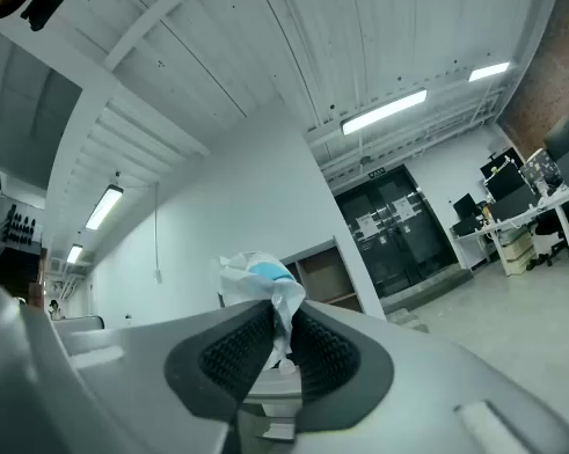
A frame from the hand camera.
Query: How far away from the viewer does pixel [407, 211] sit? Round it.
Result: ~3.0 meters
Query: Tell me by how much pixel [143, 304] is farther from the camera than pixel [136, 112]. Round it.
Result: ~0.5 meters
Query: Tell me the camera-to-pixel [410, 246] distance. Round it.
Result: ~2.9 meters
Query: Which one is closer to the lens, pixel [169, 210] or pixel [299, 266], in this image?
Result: pixel [299, 266]
